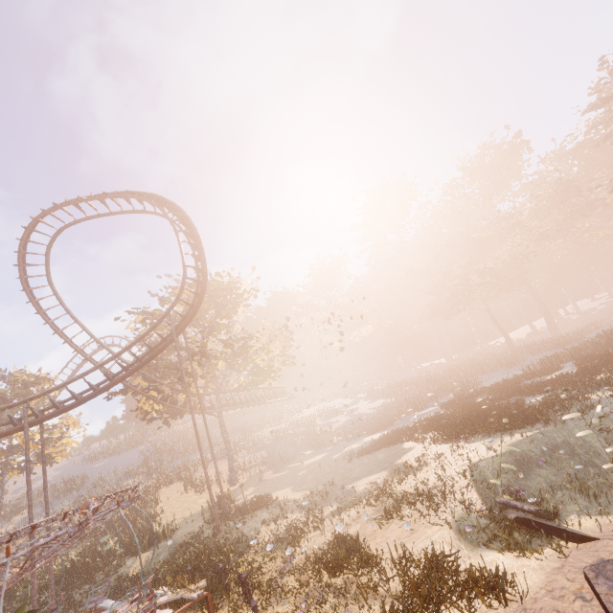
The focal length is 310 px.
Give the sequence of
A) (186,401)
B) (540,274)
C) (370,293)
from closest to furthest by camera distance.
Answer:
(186,401) < (370,293) < (540,274)

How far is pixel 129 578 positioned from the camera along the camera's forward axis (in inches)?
595

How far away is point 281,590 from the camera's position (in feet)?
27.9

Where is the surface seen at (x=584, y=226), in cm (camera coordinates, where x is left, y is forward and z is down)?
(-4610, 5078, -1325)

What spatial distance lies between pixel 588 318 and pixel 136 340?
75.7 metres

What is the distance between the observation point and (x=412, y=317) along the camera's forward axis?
63.3 metres

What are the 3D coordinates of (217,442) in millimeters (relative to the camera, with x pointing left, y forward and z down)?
(12836, 44406, 19636)

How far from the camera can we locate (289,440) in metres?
35.9

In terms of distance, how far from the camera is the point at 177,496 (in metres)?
28.1

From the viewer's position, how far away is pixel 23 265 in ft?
70.2

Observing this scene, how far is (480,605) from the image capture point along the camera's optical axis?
19.3ft

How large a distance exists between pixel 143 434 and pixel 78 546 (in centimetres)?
4874

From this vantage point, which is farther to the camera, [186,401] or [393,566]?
[186,401]

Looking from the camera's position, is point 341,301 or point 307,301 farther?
point 341,301

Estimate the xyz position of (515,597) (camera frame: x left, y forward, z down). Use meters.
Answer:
(-3.93, 5.75, 5.46)

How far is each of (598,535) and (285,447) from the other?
97.8 feet

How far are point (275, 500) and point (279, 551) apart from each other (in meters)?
5.70

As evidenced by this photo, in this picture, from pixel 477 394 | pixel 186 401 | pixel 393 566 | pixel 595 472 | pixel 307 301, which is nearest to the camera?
pixel 393 566

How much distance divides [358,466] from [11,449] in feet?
106

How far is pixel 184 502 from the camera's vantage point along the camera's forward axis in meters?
26.1

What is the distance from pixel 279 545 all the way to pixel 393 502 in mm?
4465

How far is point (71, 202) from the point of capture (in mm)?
20875

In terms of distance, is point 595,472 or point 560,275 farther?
point 560,275
